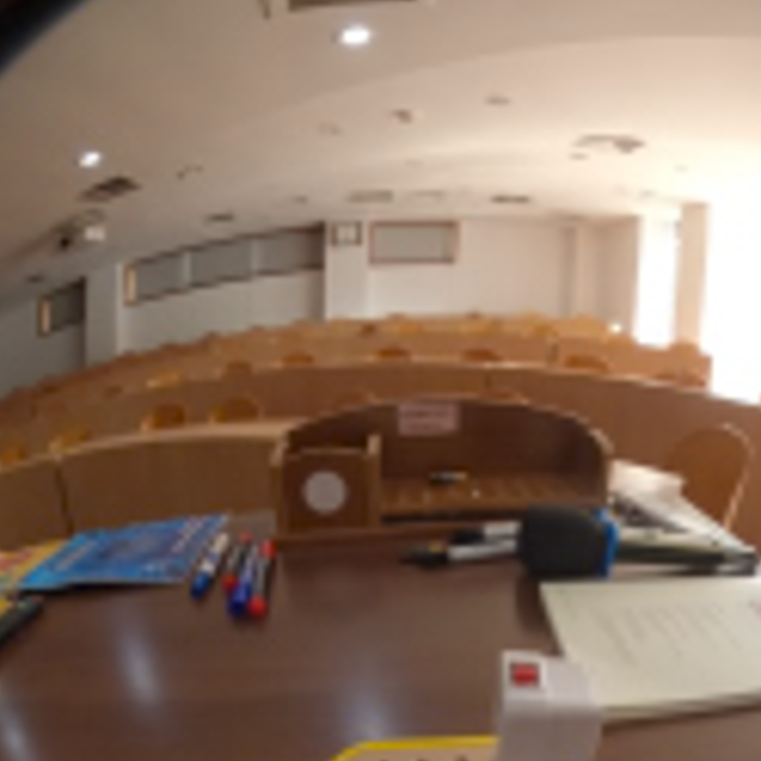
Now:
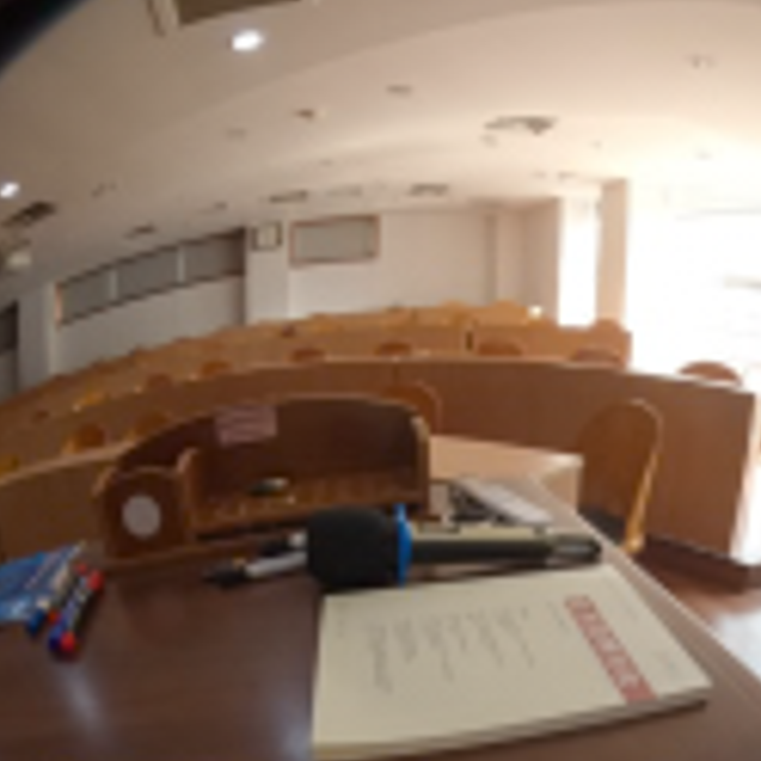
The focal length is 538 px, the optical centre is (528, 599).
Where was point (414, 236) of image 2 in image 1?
[493, 244]
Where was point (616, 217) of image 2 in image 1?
[696, 240]
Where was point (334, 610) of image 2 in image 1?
[554, 596]
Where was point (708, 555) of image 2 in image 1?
out of view
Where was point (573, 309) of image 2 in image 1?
[650, 328]
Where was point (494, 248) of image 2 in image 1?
[571, 262]
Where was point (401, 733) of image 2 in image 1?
[657, 697]
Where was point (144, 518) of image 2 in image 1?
[326, 495]
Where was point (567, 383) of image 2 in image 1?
[656, 403]
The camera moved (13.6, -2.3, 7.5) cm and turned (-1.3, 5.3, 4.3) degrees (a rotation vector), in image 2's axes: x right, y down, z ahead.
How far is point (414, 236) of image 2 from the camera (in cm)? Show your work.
Same point in image 1: (493, 244)
Lens distortion: too large to triangulate
Depth by eye: about 574.4 cm
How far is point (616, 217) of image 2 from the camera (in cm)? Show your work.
Same point in image 1: (696, 240)
Lens distortion: too large to triangulate
Depth by eye: about 447.4 cm
